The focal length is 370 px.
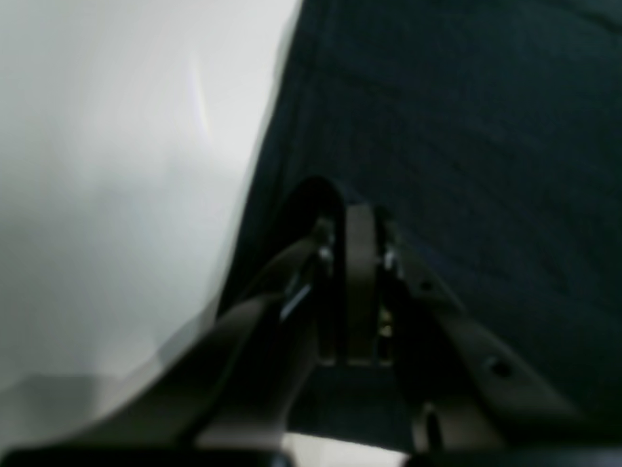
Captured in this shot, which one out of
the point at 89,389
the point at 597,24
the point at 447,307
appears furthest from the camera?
the point at 597,24

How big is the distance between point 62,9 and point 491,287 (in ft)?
0.86

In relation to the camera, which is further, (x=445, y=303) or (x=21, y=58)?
(x=21, y=58)

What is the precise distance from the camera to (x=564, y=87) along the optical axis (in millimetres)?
202

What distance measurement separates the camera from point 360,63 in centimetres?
20.1

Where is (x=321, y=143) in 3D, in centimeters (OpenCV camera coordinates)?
(0.6, -4.5, 18.6)

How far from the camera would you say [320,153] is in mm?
184

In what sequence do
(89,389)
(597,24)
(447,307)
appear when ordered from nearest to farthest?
1. (447,307)
2. (89,389)
3. (597,24)

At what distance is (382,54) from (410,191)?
8.3 cm

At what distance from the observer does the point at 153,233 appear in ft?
0.57

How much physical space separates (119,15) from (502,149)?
0.22 meters

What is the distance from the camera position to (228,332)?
7.2 centimetres

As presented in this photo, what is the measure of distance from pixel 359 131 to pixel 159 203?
0.10 m

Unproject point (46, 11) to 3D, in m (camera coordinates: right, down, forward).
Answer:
(-0.138, -0.117, 0.207)

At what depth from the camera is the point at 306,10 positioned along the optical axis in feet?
0.69

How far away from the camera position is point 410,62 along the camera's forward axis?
20.3cm

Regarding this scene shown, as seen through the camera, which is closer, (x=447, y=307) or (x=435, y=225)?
(x=447, y=307)

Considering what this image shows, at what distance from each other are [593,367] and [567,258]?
0.05m

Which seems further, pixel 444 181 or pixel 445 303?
pixel 444 181

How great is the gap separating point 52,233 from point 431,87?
0.20m

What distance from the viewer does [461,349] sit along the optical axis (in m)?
0.06

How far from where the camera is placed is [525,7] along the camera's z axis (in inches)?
8.50

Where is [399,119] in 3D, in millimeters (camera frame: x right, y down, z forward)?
(48, -61, 192)
